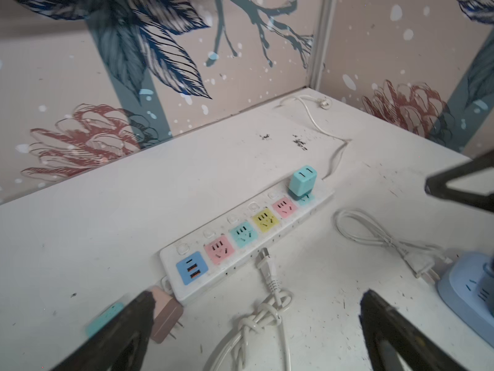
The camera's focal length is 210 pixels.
Prompt: If the arm must stay on the far side of the teal plug at (305,176) from the power strip at (202,258), which side of the teal plug at (305,176) should it be on, right or left?
Response: right

Prompt: To slide the power strip at (202,258) away from the teal plug at (305,176), which way do I push it, left or right, from the camera's view?
Response: left

